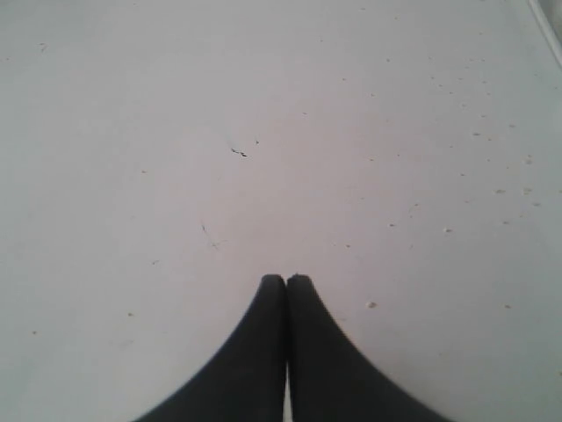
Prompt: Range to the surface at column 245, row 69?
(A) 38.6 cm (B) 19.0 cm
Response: (A)

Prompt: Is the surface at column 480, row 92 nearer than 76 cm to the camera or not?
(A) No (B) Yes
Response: (B)

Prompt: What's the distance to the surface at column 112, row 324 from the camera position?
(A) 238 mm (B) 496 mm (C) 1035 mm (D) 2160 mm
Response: (A)

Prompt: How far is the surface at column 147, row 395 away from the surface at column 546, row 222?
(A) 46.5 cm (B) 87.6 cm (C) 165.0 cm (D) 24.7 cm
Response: (D)

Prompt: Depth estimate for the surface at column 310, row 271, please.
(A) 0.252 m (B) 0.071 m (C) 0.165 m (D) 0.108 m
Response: (A)

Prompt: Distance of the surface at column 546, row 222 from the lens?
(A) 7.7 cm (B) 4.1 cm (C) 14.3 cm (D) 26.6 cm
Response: (D)

